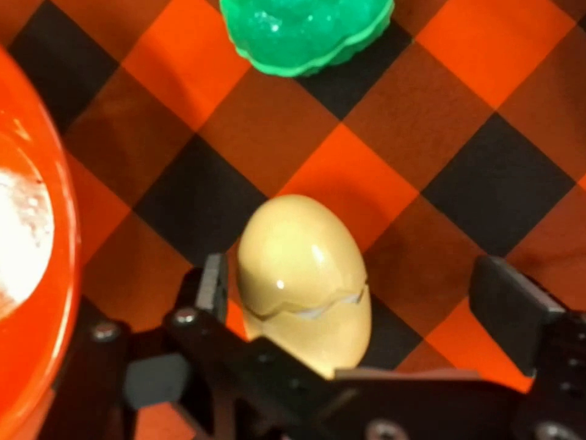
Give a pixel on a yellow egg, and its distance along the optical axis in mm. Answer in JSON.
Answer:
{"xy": [303, 256], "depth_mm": 139}

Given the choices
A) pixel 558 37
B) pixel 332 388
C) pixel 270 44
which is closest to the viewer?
pixel 332 388

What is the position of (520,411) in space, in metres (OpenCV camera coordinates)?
(0.039, 0.033, 0.080)

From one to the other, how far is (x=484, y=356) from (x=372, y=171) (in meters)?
0.08

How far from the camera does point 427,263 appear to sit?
6.82 inches

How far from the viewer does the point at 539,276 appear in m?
0.17

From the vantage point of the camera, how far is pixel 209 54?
0.557 feet

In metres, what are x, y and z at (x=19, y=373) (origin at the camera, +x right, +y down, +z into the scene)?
(-0.090, 0.050, 0.141)

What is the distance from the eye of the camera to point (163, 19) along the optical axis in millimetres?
169

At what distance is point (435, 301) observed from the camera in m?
0.17

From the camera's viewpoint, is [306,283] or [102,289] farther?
[102,289]

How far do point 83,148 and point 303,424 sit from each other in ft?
0.47

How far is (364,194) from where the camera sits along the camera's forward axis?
0.17 meters

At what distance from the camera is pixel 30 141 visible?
16.7cm

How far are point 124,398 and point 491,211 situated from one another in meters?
0.14

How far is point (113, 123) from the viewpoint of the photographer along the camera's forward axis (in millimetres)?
172

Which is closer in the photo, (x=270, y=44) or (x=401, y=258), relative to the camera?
(x=270, y=44)

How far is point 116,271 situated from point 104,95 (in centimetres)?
7.0
